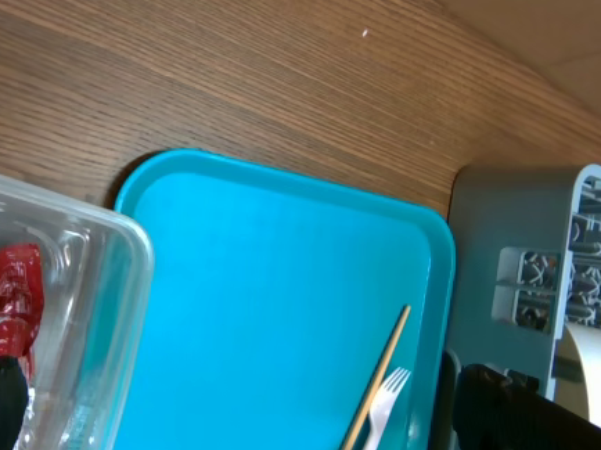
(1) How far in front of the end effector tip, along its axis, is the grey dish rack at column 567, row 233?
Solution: roughly 22.3 centimeters
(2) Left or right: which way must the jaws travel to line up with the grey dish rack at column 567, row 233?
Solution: right
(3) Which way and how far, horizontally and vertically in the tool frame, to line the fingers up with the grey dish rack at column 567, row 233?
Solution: 24.2 centimeters to the right and 8.1 centimeters down
